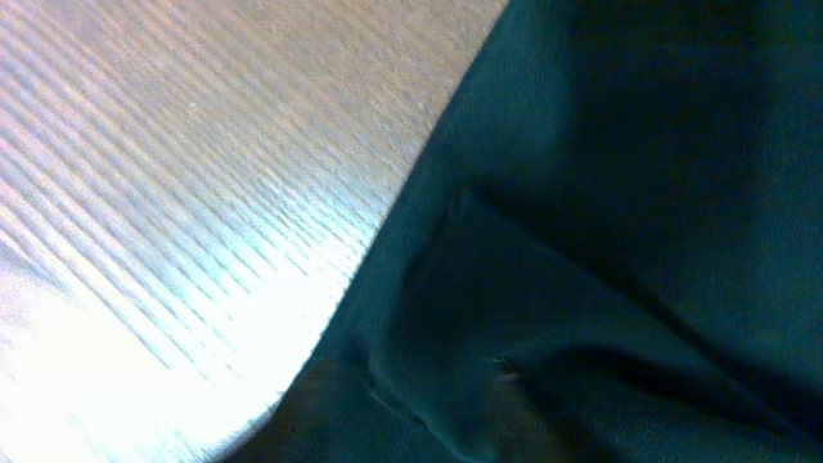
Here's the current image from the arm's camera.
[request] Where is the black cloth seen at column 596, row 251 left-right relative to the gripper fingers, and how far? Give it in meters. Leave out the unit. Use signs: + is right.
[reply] 0.062
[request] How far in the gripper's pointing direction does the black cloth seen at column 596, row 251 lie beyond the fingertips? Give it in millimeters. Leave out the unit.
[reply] 54
